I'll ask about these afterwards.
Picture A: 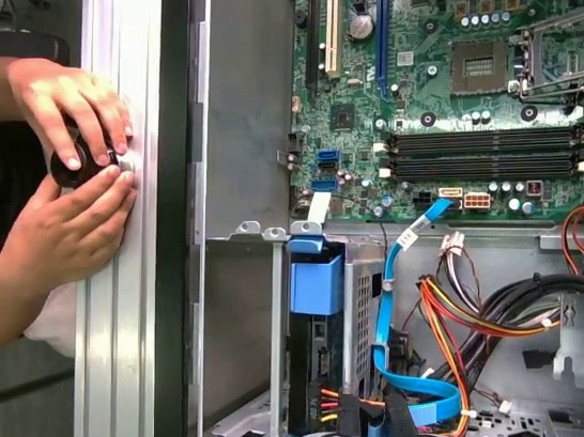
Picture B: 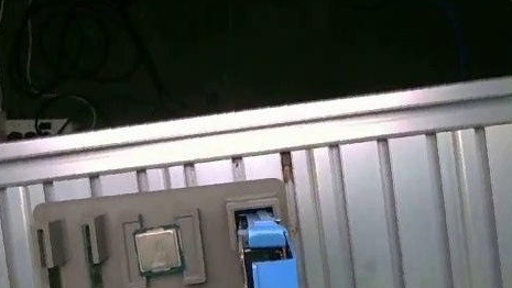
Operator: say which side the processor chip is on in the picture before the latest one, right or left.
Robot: right
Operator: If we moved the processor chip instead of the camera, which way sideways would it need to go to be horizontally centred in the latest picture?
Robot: right
